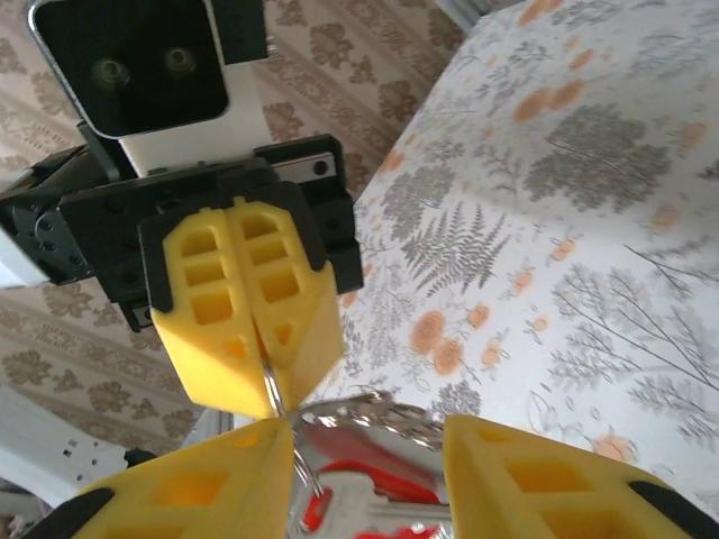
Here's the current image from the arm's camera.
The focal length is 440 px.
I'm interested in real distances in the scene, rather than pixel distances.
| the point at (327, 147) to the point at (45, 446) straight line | 42.5 cm |
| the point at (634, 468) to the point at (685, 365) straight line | 17.4 cm |
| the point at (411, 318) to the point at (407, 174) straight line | 24.8 cm |
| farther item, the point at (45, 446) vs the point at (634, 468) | the point at (45, 446) |
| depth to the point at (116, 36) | 11.9 cm |
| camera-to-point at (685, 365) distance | 20.2 cm |
